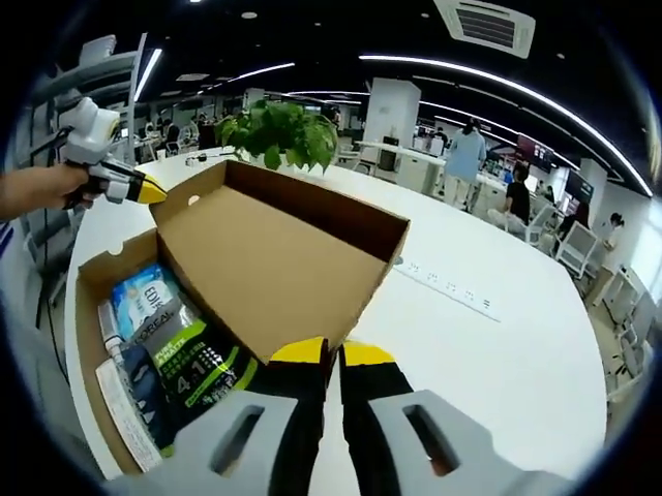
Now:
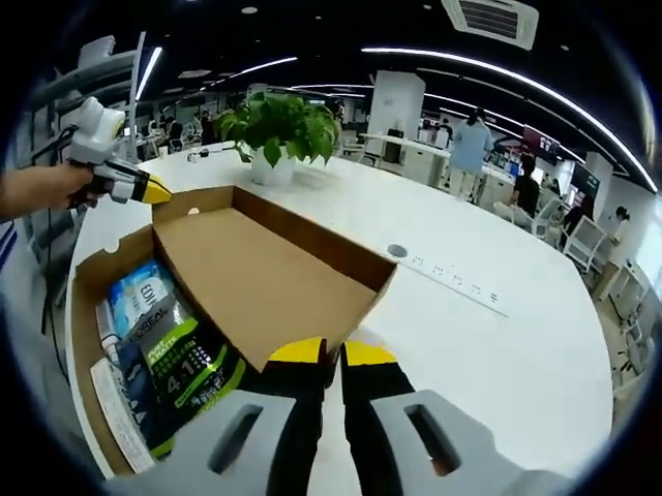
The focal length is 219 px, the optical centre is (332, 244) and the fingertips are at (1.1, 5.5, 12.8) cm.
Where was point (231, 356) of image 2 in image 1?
[242, 355]
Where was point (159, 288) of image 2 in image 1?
[164, 291]
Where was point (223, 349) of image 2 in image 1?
[235, 349]
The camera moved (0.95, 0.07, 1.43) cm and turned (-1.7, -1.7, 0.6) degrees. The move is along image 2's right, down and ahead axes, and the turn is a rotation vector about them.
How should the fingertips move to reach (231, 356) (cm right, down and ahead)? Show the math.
Match in image 1: (242, 355)
Lens distortion: too large to triangulate
Depth by eye ≈ 13.1 cm
Right of the camera ≈ -7.3 cm
Down from the camera ≈ 8.2 cm
From the fingertips = (right, down, depth) − fingertips = (-7.3, 8.2, 13.1) − (1.1, 5.5, 12.8) = (-8.4, 2.7, 0.3) cm
If I closed now, would that point be between the fingertips? no
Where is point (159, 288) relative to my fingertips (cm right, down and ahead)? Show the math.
Match in image 1: (164, 291)
Lens distortion: too large to triangulate
Depth by eye ≈ 21.2 cm
Right of the camera ≈ -22.1 cm
Down from the camera ≈ 5.8 cm
From the fingertips = (right, down, depth) − fingertips = (-22.1, 5.8, 21.2) − (1.1, 5.5, 12.8) = (-23.2, 0.3, 8.4) cm
If I closed now, would that point be between the fingertips? no
